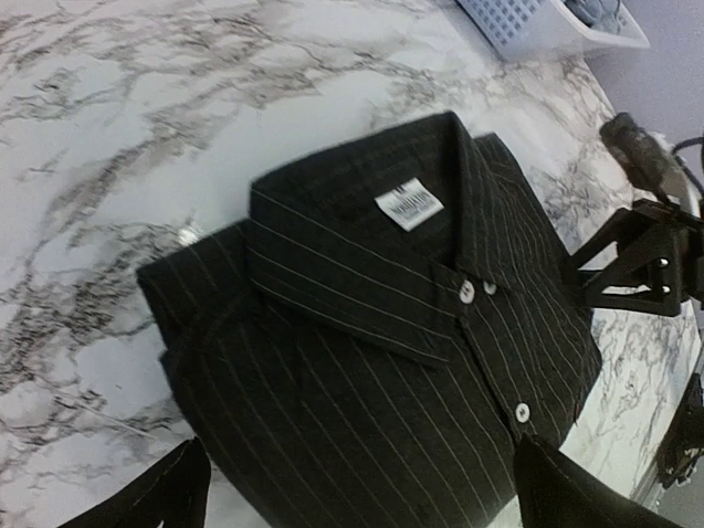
depth check: the spot at pixel (133, 42) vs the spot at pixel (234, 504), which is farther
=> the spot at pixel (133, 42)
The spot at pixel (128, 165) is how far from the camera? [millimetres]
=> 178 mm
Depth estimate for the spot at pixel (321, 63), please. [millimetres]
=> 243 mm
Less than 530 mm from the camera: is that where the spot at pixel (248, 12) is?
=> yes
Need depth of the spot at pixel (293, 63) from the camera. [millimetres]
=> 234 mm
Distance of the spot at pixel (325, 28) from the lens? [millimetres]
=> 254 mm
For the log: distance between the spot at pixel (321, 63) and the spot at pixel (133, 42)? [millimetres]
=> 135 mm
